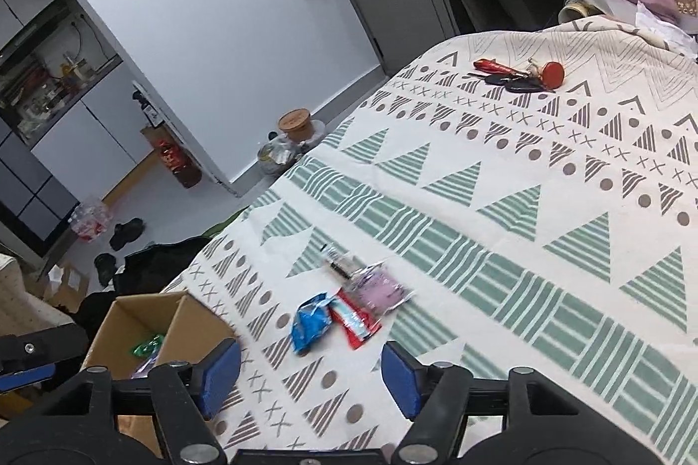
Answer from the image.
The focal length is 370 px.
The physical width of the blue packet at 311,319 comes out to 33 millimetres.
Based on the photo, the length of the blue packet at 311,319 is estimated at 53 millimetres.
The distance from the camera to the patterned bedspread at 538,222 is 300 millimetres.
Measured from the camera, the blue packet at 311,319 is 340 millimetres away.
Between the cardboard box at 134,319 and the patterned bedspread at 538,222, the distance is 477 millimetres.
